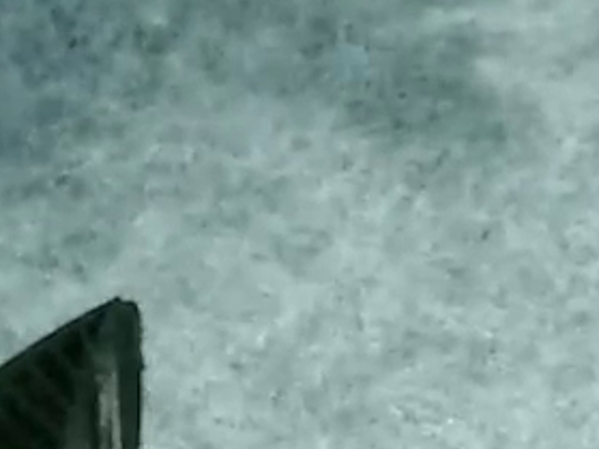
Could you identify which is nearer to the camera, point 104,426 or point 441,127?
point 104,426

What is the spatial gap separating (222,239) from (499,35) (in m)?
0.048

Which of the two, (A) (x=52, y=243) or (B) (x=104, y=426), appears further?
(A) (x=52, y=243)

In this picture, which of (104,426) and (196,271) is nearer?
(104,426)

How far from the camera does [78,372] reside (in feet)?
0.359

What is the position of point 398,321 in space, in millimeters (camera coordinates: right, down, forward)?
(15, 15, 150)

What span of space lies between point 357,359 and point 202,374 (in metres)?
0.024

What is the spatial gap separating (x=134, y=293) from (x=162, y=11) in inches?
1.67

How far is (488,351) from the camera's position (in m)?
0.154

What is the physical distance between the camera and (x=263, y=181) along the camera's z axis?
0.455 ft

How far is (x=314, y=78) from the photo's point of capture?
133mm

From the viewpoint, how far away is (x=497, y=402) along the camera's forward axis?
15.8 cm

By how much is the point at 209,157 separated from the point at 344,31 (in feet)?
0.085

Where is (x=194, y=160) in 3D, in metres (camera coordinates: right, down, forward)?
(-0.015, -0.009, 0.136)

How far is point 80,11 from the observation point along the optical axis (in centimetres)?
12.7

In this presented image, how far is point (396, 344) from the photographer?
152 mm

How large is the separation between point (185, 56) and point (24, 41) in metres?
0.022

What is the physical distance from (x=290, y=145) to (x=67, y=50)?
34 mm

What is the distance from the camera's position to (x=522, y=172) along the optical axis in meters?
0.142

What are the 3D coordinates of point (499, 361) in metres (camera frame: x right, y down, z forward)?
(0.031, 0.021, 0.155)

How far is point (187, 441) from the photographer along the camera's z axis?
0.155m
